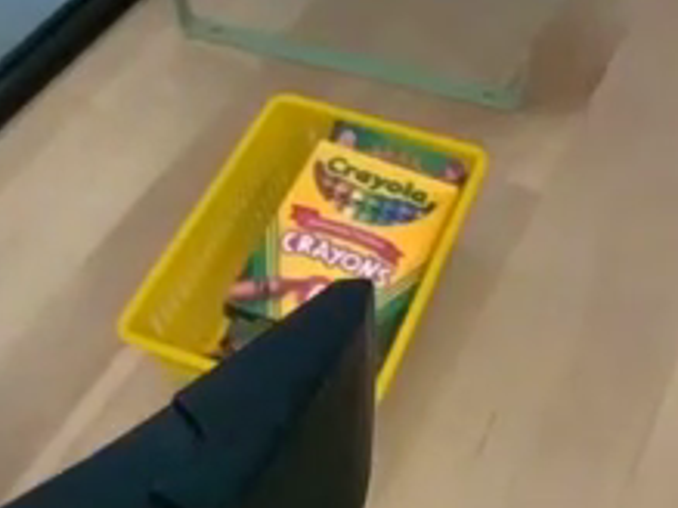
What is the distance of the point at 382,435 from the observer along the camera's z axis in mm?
488

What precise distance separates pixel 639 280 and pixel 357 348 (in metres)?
0.476

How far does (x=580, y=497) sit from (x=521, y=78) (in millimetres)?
281

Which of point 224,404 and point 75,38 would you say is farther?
point 75,38

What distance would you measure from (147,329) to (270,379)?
1.290ft

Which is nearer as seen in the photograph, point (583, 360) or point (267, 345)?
point (267, 345)

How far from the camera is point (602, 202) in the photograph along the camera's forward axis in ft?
1.878

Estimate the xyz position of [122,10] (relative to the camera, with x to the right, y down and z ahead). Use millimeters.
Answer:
(-146, -167, 689)

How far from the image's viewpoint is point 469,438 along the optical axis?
1.597 ft

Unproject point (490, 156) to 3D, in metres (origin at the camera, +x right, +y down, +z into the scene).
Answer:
(0.092, -0.059, 0.598)

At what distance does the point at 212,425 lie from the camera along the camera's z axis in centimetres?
7.4

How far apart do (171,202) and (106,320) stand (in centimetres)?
8.3

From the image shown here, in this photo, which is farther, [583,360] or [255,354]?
[583,360]

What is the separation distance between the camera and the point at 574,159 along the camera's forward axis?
1.950 feet

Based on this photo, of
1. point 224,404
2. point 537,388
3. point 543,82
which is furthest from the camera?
point 543,82

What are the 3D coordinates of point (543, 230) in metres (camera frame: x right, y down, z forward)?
(0.117, -0.013, 0.563)

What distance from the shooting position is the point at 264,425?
0.242 feet

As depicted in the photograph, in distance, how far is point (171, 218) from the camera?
57.8cm

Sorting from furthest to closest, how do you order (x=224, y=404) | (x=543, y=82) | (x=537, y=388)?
1. (x=543, y=82)
2. (x=537, y=388)
3. (x=224, y=404)

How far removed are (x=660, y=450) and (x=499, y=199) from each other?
0.562 ft

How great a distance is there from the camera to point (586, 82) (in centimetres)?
63.8

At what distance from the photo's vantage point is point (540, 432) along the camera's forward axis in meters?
0.488

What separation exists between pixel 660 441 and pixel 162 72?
1.251 feet
